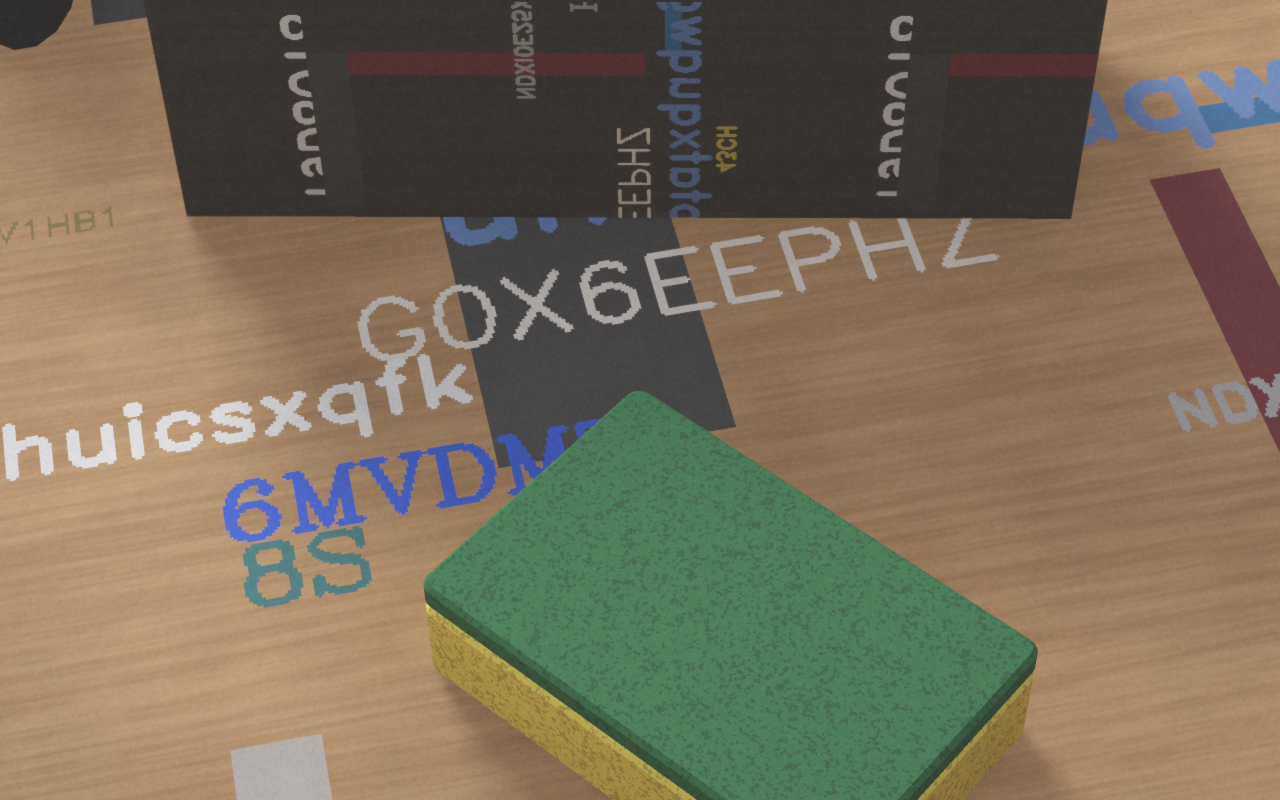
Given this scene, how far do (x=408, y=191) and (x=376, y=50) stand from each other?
0.134 feet

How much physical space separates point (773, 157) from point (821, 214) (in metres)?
0.020

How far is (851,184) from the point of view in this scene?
0.566 metres

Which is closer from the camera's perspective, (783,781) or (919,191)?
(783,781)

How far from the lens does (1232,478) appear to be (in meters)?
0.529

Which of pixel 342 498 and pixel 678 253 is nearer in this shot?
pixel 342 498

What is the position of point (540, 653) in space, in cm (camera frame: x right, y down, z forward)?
(-1.8, 4.5, 47.0)

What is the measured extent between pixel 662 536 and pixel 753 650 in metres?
0.030

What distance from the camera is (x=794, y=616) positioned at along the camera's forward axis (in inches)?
18.67

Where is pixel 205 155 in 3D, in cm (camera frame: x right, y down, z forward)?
(-9.2, -5.2, 56.2)

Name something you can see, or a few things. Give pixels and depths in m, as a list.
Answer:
- sponge (719, 632): 0.472 m

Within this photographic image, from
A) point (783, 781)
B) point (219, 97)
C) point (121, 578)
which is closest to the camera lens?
point (783, 781)

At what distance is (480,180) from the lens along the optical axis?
1.859ft

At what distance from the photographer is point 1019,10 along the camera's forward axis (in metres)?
0.528

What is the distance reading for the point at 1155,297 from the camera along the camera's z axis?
0.560m

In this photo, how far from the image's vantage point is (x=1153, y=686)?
1.631 feet

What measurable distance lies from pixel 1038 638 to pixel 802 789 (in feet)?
0.245

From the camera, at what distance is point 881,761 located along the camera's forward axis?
0.455m
